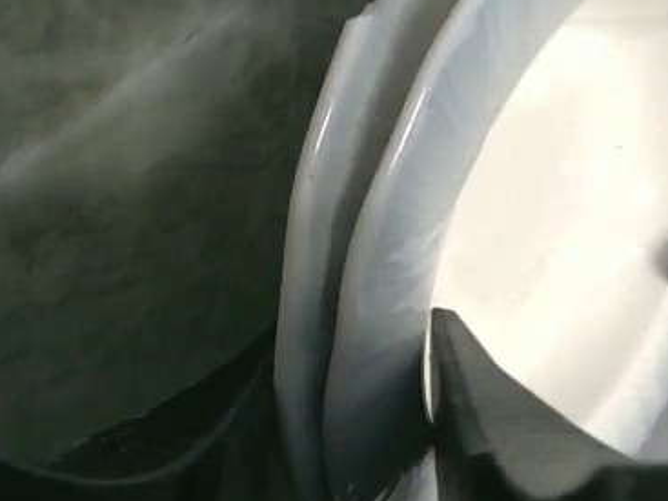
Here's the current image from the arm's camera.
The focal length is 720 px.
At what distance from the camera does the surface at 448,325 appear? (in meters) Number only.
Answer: 0.127
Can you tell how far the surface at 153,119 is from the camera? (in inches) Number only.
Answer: 4.8
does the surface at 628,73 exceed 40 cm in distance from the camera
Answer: no
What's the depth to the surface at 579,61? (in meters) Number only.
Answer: 0.166
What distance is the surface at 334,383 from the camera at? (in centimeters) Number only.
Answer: 9.8
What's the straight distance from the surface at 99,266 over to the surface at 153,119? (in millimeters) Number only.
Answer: 26
